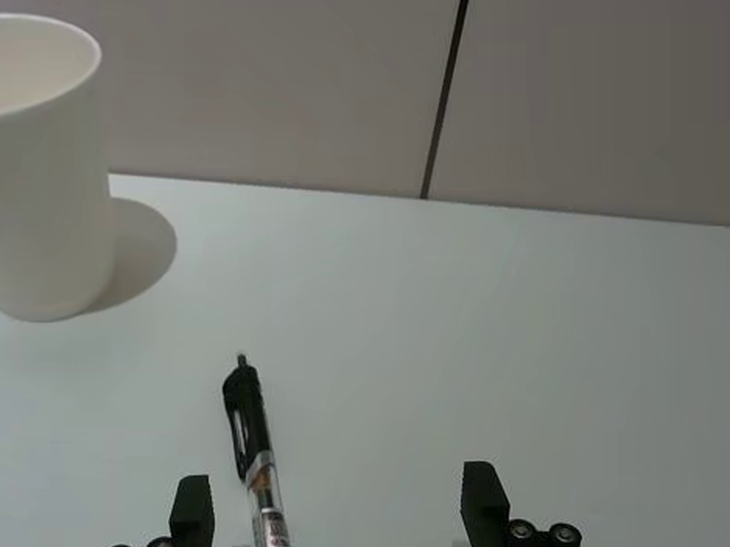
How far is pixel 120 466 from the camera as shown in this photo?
9.55 inches

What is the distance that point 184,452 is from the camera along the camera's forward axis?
0.820 ft

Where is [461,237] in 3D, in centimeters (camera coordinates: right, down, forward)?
(5.5, -2.0, 35.7)

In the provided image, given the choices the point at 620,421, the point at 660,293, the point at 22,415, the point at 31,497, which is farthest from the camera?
the point at 660,293

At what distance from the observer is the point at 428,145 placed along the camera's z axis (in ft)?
1.17

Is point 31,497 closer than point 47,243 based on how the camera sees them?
Yes

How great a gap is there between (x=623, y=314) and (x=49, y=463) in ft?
0.94

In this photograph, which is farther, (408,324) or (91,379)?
(408,324)

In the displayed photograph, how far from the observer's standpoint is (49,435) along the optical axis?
0.812ft

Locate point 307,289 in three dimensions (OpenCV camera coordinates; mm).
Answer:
(-30, 8, 318)

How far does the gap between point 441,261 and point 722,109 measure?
0.16 m

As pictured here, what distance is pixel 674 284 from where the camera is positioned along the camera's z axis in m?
0.35

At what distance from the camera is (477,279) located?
1.102 ft

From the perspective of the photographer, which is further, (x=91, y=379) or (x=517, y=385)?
(x=517, y=385)

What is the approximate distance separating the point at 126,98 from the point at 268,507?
24.1 centimetres

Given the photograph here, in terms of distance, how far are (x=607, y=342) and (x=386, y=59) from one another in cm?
18.2

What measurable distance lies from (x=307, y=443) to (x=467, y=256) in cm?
14.5

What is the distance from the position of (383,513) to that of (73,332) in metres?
0.17

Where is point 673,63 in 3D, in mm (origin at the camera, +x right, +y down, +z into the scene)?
(152, -104, 318)

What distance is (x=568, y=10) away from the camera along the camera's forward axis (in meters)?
0.30

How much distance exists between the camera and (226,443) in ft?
0.84

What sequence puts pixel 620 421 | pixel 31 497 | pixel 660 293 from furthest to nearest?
pixel 660 293, pixel 620 421, pixel 31 497

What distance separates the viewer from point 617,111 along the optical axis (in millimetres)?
338
